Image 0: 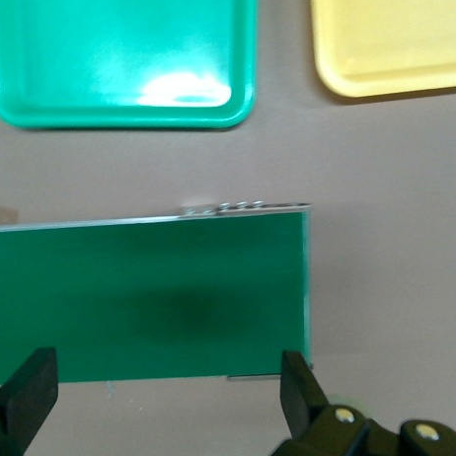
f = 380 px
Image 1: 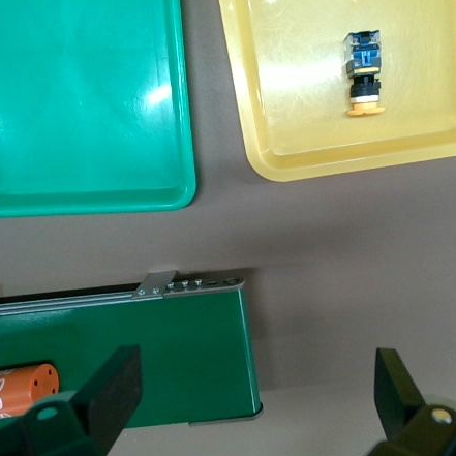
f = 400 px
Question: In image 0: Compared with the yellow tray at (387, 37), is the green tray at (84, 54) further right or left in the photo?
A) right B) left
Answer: B)

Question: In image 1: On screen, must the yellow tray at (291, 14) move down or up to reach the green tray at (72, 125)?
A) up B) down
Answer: B)

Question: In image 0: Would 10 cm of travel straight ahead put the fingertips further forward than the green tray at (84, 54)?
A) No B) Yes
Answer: A)

